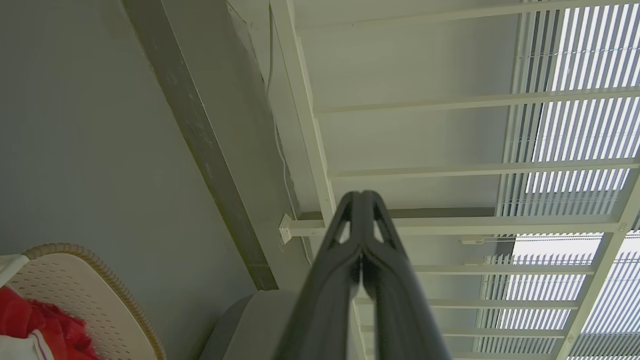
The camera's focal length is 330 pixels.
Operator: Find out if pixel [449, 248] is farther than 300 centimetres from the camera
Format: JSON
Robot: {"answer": false}
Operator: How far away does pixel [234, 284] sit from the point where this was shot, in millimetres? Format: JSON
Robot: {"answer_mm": 881}
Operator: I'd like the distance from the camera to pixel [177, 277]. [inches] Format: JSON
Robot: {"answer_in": 26.8}
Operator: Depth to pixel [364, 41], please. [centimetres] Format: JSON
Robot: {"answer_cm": 88.9}
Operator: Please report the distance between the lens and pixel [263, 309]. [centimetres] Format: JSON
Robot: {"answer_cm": 72.4}
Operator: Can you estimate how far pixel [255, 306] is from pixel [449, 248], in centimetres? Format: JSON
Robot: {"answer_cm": 71.6}
